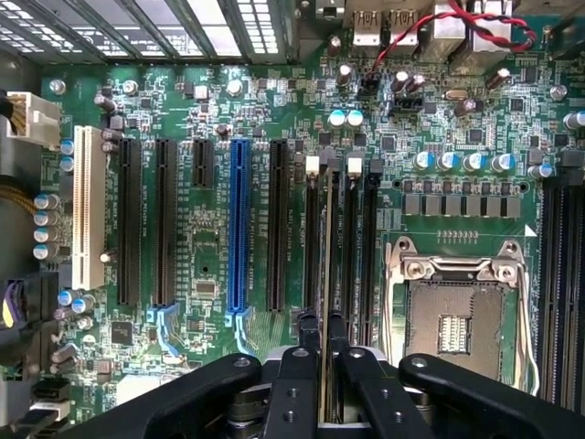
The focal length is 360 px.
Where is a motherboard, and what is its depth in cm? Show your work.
Position in the image: (234, 198)
Opposite edges: (38, 238), (543, 205)
Apparent span = sqrt((543 - 38)^2 + (238 - 205)^2) = 506 px
True span: about 27.2 cm
Distance = focal length * true span / apparent span = 360 * 27.2 / 506 = 19.4 cm
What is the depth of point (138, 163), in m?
0.20
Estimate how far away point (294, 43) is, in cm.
17.9
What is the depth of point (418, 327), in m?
0.19
